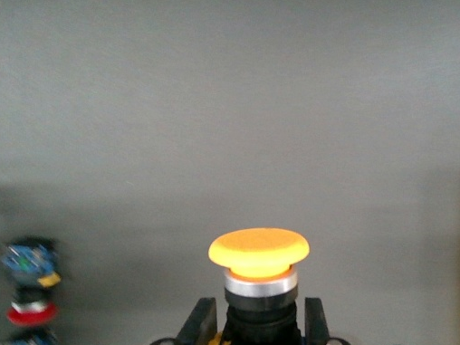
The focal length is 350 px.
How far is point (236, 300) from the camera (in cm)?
13.1
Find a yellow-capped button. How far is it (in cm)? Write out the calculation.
Location: (257, 252)
Edges: (209, 256), (309, 250)
Apparent size = √((309 − 209)² + (256 − 250)²) = 100 px
Physical size ≈ 3.9 cm
Distance = focal length × physical size ÷ apparent size = 350 × 3.9 ÷ 100 = 13.7 cm
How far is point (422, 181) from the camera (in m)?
0.330
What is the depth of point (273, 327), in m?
0.132
